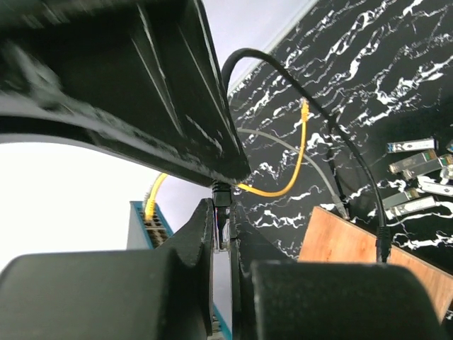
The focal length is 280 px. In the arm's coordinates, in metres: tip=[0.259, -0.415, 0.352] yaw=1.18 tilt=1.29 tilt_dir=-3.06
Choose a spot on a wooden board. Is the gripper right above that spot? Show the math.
Wooden board: pixel (333, 240)
Spot straight below the gripper: right of the picture
Offset right in the picture: about -0.174 m
Offset up in the picture: about -0.042 m
Picture right, in the arm's axes = (cos(yaw), sin(yaw)) = (cos(1.18), sin(1.18)) = (0.381, 0.925)
Picture up, in the arm's axes = (-sin(yaw), cos(yaw)) = (-0.925, 0.381)
Move = offset right * picture right + offset up * picture up = -0.174 * (0.381, 0.925) + (-0.042) * (-0.925, 0.381) = (-0.027, -0.177) m
Target = tip + move = (0.259, -0.415) + (-0.027, -0.177) = (0.232, -0.592) m
Distance to move = sqrt((-0.027)^2 + (-0.177)^2) = 0.179 m
Lined up (within 0.02 m)? 0.179 >= 0.02, so no
